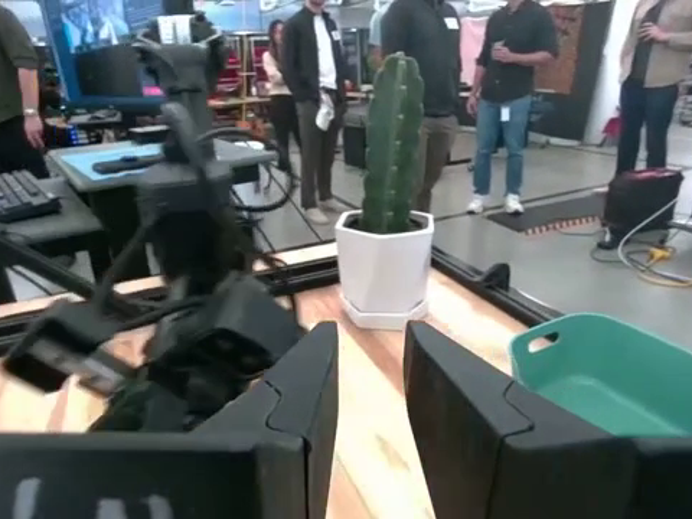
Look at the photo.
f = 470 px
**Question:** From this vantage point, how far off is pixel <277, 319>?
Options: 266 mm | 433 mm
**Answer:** 266 mm

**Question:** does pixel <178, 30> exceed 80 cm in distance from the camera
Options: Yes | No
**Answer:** No

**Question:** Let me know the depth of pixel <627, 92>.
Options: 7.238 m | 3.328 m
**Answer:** 3.328 m

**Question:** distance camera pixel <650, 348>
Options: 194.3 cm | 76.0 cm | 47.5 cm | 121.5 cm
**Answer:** 47.5 cm

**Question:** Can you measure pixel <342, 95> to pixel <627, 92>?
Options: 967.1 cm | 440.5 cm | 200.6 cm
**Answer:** 200.6 cm

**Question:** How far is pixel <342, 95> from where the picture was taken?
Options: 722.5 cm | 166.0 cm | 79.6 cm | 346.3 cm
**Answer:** 346.3 cm

